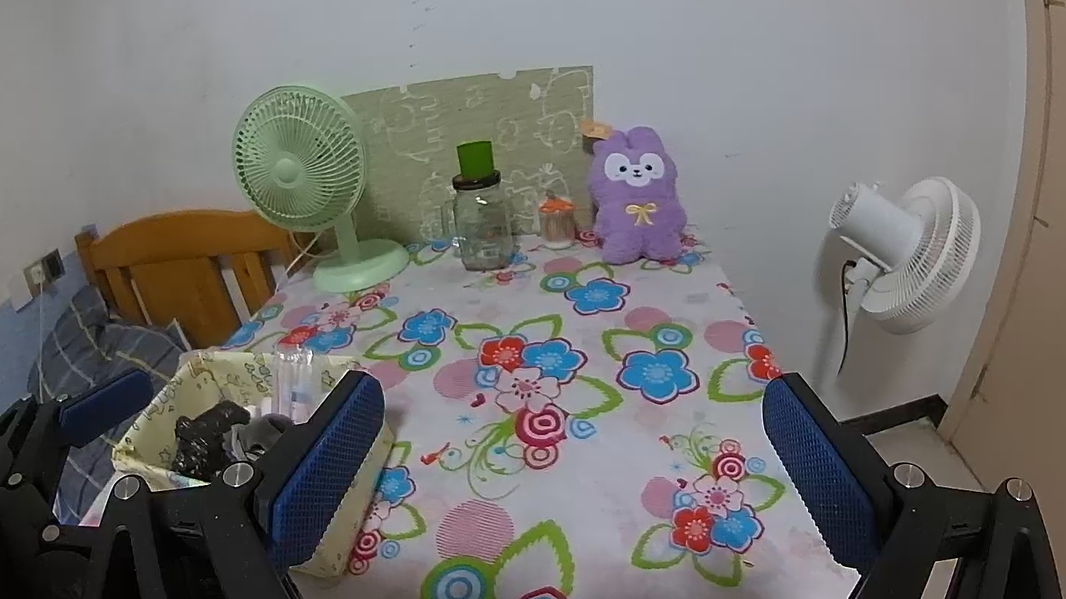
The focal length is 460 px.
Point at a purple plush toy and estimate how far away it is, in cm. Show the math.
Pixel: (631, 180)
Opposite edges: (595, 201), (675, 190)
Size in the image = sqrt((675 - 595)**2 + (201 - 190)**2) = 81 px
Real size ~ 12.4 cm
Distance = focal length * real size / size in the image = 460 * 12.4 / 81 = 70.4 cm
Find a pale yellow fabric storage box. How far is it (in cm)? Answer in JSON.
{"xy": [209, 378], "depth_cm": 32.8}
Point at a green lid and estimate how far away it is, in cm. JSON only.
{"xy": [473, 153], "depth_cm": 63.4}
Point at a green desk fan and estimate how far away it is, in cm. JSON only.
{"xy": [296, 146], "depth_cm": 52.1}
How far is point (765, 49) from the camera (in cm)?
69.1
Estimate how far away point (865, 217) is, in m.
0.626
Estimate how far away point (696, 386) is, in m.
0.414
